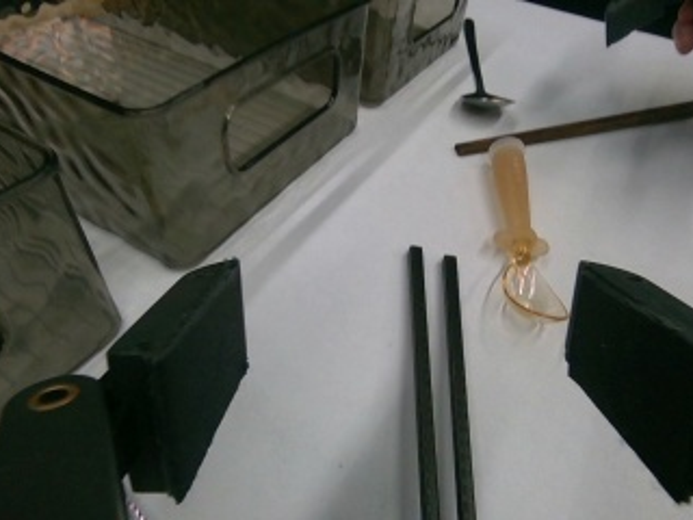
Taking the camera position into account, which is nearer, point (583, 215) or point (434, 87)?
point (583, 215)

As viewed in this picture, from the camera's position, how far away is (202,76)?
0.320m

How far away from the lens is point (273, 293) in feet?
0.661

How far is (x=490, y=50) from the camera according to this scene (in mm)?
386

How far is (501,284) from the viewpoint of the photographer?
0.703ft

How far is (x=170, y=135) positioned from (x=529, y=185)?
197 mm

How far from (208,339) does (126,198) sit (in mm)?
126

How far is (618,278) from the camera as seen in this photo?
0.276 feet

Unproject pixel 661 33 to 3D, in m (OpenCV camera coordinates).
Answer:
(0.305, -0.219, 0.439)

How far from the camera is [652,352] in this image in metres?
0.071

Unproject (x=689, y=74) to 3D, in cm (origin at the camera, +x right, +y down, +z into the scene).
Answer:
(29.6, -16.0, 38.9)

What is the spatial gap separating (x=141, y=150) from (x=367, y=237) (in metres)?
0.107

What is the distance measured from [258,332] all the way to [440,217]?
0.112m

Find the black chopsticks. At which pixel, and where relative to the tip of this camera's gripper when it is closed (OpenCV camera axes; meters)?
(425, 380), offset (0.015, 0.038, 0.062)

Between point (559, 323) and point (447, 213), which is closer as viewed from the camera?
point (559, 323)

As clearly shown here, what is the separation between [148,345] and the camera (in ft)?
0.226

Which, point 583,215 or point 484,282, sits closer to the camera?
point 484,282

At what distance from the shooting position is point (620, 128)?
12.56 inches
